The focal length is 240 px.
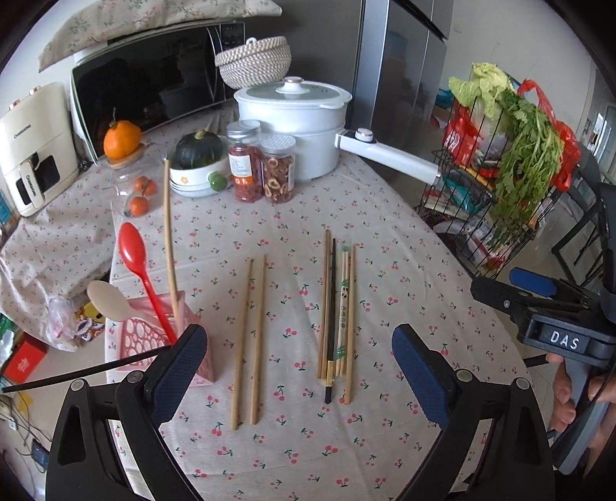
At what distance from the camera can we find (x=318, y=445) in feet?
0.657

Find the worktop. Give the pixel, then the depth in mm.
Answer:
[385,239], 395 mm

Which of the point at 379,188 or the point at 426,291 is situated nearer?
the point at 426,291

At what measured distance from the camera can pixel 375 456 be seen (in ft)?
0.615

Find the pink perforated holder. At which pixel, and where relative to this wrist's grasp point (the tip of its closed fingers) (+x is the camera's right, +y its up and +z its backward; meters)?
(154, 339), offset (-0.175, -0.060, -0.101)

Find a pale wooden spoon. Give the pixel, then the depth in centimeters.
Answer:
(106,301), 16.1 centimeters

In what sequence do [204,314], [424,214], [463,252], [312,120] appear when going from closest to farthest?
[204,314]
[312,120]
[463,252]
[424,214]

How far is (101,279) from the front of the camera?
0.505 meters

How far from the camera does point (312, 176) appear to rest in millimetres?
468

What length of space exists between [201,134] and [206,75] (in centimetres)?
24.4

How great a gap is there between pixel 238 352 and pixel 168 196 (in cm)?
19.5

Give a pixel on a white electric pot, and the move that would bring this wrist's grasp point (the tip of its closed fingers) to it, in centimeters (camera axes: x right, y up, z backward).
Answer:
(297, 123), offset (-0.7, 27.1, -23.0)

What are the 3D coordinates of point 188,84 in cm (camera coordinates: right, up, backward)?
(-28.4, 44.0, -42.2)

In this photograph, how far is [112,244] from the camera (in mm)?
505

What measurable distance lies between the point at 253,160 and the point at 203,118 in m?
0.364

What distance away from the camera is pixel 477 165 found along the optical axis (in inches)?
14.41

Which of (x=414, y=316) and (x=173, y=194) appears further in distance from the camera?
(x=173, y=194)

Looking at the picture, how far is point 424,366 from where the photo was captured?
0.077m

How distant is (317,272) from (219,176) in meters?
0.233

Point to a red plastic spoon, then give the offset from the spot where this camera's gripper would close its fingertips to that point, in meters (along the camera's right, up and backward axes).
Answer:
(133, 250), offset (-0.146, 0.043, -0.039)

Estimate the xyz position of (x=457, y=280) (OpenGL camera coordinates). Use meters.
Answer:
(0.264, -0.034, -0.336)

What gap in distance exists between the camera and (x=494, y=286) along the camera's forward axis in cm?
11.9

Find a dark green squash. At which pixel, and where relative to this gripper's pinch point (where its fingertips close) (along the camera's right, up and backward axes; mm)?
[198,148], offset (-197, 250, -260)
